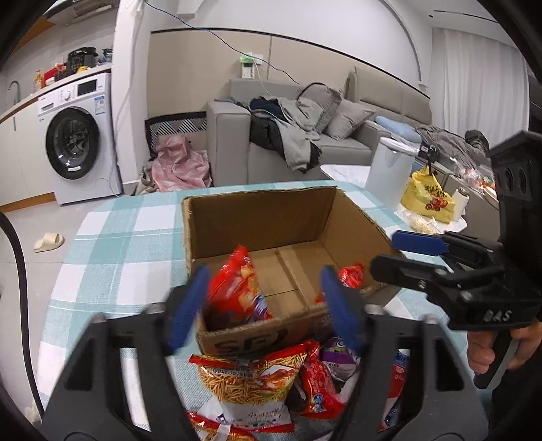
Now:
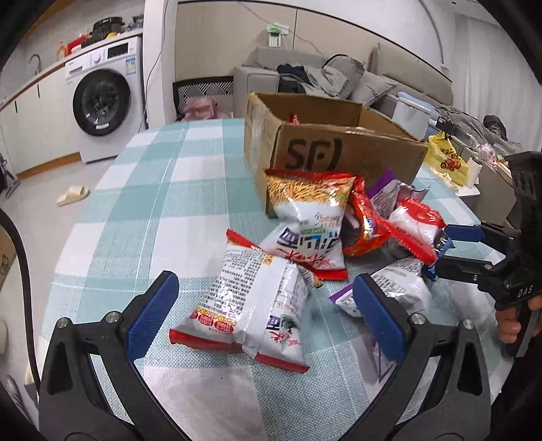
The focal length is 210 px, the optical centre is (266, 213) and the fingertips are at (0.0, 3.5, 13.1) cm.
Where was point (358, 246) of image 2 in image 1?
[305, 414]
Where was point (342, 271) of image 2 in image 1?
[289, 425]
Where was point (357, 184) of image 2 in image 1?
[310, 353]
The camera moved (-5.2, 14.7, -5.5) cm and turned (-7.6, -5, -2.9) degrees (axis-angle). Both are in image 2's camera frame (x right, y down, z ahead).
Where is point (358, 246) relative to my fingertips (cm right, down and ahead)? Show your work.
In image 1: (305, 414)
Lens distortion: too large to triangulate
Estimated depth ~ 21.1 cm
Right of the camera ~ 10.1 cm
Down from the camera ~ 3.6 cm
From the fingertips = (right, down, depth) - fingertips = (10.1, 3.6, 21.1) - (0.0, 3.5, 13.1) = (10.1, 0.1, 8.0) cm
Between the fingers? no
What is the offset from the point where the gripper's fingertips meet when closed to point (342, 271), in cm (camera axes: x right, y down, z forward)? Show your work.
In image 1: (289, 425)
Lens distortion: too large to triangulate
Estimated depth ~ 21.4 cm
Right of the camera ~ 8.4 cm
Down from the camera ~ 6.3 cm
From the fingertips = (right, down, depth) - fingertips = (8.4, 6.3, 21.4) - (0.0, 3.5, 13.1) = (8.4, 2.8, 8.3) cm
Between the fingers? no
